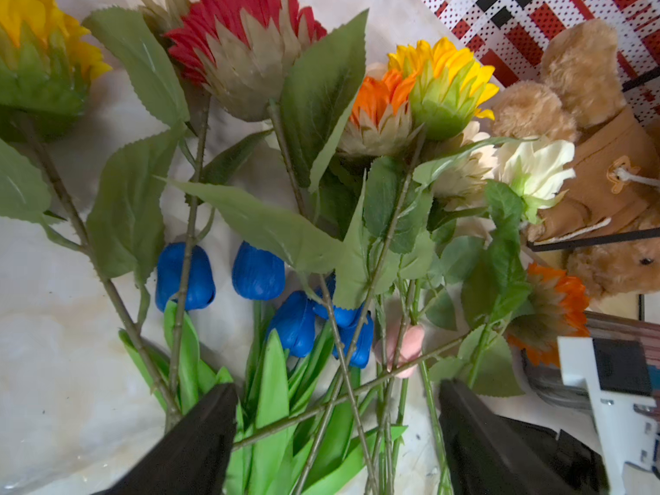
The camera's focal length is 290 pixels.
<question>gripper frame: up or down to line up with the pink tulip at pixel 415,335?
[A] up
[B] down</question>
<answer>B</answer>
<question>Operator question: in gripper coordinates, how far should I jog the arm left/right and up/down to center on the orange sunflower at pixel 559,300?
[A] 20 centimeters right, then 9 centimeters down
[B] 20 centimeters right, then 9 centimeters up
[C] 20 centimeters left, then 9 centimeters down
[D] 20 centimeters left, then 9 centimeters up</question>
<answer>A</answer>
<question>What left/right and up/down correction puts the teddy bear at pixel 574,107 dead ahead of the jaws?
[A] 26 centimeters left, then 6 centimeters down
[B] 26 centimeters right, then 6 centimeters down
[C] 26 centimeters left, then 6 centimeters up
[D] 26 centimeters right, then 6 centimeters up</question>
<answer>D</answer>
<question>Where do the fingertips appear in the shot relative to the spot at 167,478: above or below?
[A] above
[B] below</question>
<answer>A</answer>
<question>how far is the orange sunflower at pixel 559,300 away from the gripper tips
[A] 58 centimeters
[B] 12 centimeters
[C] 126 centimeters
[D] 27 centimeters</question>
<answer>D</answer>
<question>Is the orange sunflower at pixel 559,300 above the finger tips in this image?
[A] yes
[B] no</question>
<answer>A</answer>
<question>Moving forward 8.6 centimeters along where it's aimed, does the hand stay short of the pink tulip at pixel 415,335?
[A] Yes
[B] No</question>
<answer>A</answer>
